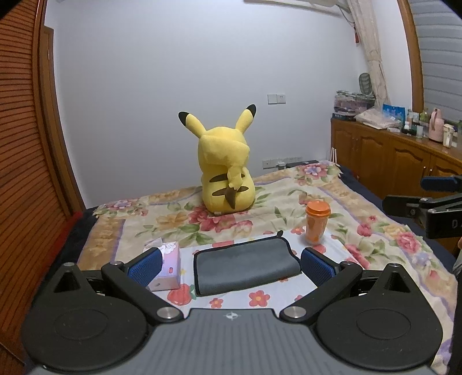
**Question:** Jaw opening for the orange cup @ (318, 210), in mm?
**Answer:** 63

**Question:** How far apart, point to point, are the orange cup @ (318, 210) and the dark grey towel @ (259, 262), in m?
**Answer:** 0.228

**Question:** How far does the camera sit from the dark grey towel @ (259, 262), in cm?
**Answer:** 58.8

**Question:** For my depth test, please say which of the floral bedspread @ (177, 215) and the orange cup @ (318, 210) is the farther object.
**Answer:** floral bedspread

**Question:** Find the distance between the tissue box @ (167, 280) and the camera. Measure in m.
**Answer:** 0.513

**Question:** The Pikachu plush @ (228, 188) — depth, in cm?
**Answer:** 83.3

